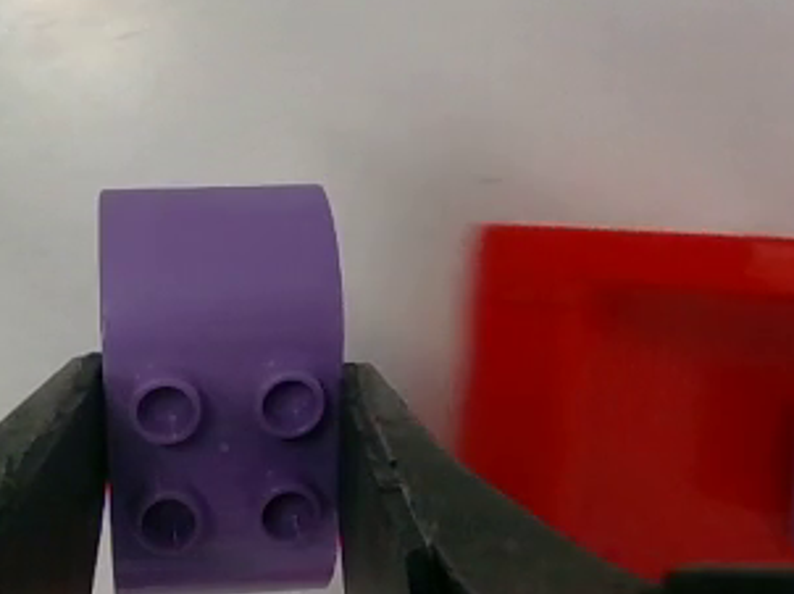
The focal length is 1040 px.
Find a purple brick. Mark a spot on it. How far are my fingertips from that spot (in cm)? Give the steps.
Where the fingertips would meet: at (223, 385), depth: about 14.9 cm
Purple brick: at (219, 277), depth: about 13.9 cm
Ahead = object depth - fingertip depth = 13.9 - 14.9 = -1.0 cm
Right of the fingertips: about 0.0 cm
Down from the fingertips: about -1.6 cm
Straight-line distance = sqrt(ahead^2 + right^2 + down^2) = sqrt((-1.0)^2 + 0.0^2 + (-1.6)^2) = 1.9 cm
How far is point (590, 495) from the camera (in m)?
0.25
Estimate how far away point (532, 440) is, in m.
0.21
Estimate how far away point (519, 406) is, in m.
0.21
